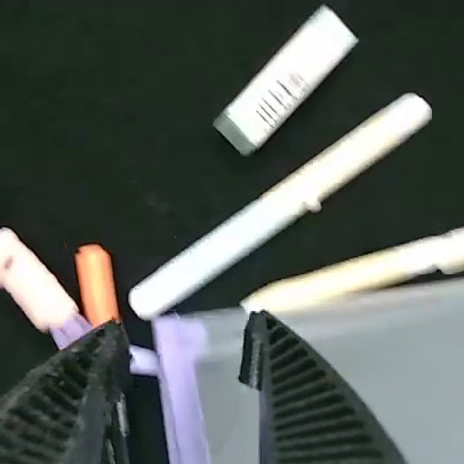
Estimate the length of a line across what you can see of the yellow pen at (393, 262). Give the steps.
True size ≈ 1.4 cm
Edges: (390, 248), (399, 282)
Size in pixels = √((399 - 390)² + (282 - 248)²) = 35 px
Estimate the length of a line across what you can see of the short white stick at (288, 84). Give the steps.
True size ≈ 2.0 cm
Edges: (267, 64), (304, 99)
Size in pixels = √((304 - 267)² + (99 - 64)²) = 51 px
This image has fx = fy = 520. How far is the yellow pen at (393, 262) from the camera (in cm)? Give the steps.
Depth = focal length × true size / size in pixels = 520 × 1.4 / 35 = 20.8 cm
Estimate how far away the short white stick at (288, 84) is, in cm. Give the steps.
Depth = focal length × true size / size in pixels = 520 × 2.0 / 51 = 20.4 cm
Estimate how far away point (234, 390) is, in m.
0.20
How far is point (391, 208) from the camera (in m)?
0.22
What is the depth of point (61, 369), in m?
0.11
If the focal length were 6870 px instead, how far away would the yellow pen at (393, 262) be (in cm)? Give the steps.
Depth = focal length × true size / size in pixels = 6870 × 1.4 / 35 = 274.8 cm
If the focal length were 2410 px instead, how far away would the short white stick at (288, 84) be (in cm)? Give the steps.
Depth = focal length × true size / size in pixels = 2410 × 2.0 / 51 = 94.5 cm
